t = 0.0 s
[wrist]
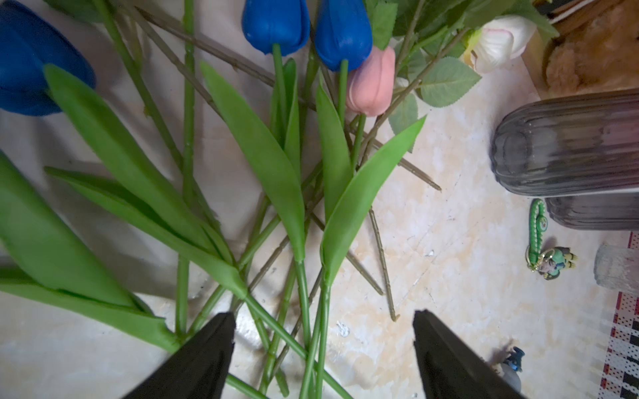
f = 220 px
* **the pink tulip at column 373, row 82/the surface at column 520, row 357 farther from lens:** the surface at column 520, row 357
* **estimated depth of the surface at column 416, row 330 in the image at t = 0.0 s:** 0.093 m
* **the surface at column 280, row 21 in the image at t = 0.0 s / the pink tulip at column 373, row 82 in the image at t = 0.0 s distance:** 0.063 m
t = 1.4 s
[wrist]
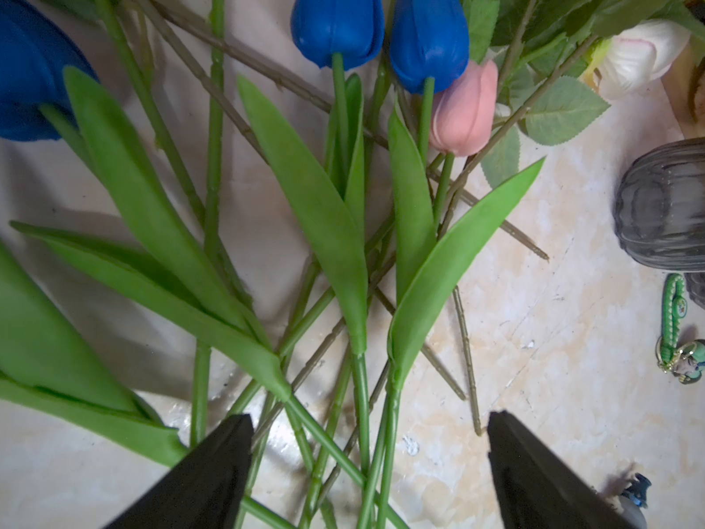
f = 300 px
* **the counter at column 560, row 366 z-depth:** 0.241 m
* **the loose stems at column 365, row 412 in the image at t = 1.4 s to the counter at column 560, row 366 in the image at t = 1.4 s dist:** 0.191 m
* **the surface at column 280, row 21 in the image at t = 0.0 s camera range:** 0.117 m
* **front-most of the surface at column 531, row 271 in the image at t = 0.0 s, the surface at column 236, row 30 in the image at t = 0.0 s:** the surface at column 236, row 30 in the image at t = 0.0 s
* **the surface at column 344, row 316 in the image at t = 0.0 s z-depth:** 0.197 m
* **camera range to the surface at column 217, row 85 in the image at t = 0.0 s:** 0.106 m
